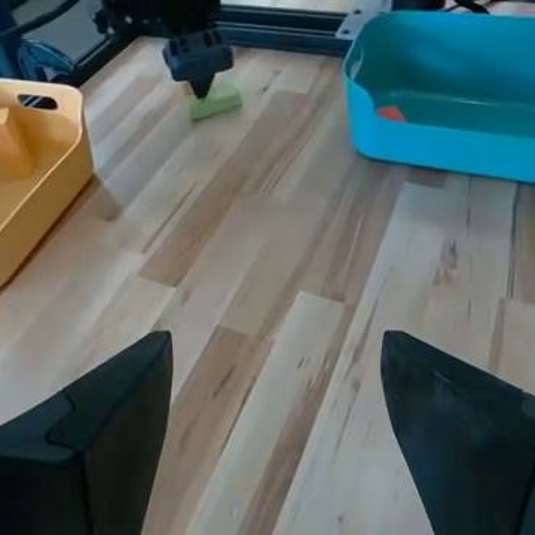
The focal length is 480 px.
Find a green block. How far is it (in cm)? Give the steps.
Location: (223, 98)
Opposite edges: (189, 105), (239, 91)
Span in pixels = sqrt((239 - 189)^2 + (105 - 91)^2) = 52 px
Physical span ≈ 5.6 cm
Depth = focal length * physical span / span in pixels = 480 * 5.6 / 52 = 51.7 cm
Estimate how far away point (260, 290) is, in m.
0.363
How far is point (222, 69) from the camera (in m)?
0.411
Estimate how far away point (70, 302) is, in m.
0.376
